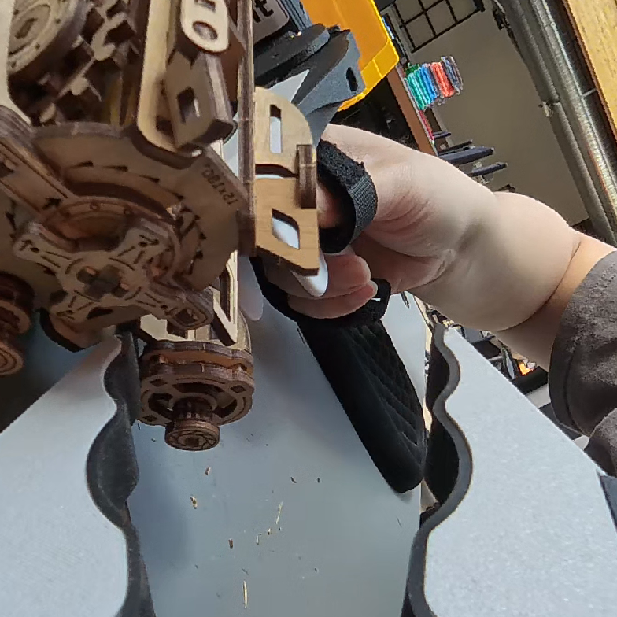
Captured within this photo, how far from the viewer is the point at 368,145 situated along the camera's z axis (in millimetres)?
265

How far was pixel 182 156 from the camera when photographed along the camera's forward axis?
0.306 feet

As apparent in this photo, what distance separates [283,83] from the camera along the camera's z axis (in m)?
0.227

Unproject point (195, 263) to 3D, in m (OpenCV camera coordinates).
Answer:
(-0.020, -0.007, 0.111)

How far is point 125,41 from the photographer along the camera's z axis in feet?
0.344

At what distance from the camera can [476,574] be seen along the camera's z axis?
73 mm

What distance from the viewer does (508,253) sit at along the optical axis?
37.5cm

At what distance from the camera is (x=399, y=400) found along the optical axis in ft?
1.323

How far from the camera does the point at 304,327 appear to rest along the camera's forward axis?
345 mm

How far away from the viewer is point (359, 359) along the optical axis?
356 mm
